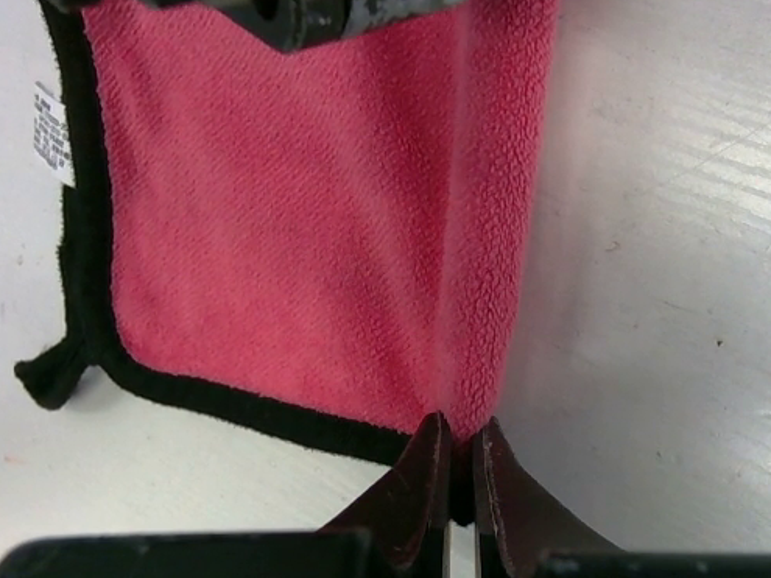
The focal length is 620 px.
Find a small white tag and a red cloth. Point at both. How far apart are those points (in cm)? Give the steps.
Small white tag: at (53, 148), depth ≈ 19.9 cm
Red cloth: at (323, 203), depth ≈ 16.4 cm
Difference across the image ≈ 10.1 cm
Depth difference = 19.9 − 16.4 = 3.5 cm
Distance = √(difference across the image² + depth difference²) = √(10.1² + 3.5²) = 10.7 cm
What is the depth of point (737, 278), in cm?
13.3
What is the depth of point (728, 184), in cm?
13.1
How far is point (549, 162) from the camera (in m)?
0.144
